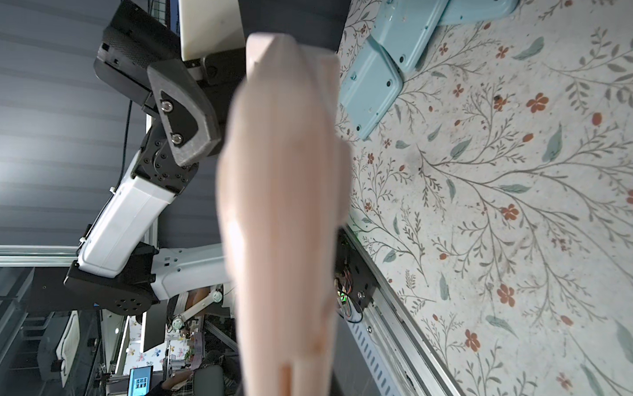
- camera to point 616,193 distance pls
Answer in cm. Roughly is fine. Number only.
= 24
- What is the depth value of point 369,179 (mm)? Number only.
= 521
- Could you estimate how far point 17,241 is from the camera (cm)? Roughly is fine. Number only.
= 67
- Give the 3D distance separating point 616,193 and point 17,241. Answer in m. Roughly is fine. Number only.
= 1.05
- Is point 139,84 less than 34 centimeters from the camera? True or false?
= true
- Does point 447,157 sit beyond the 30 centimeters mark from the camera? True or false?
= true
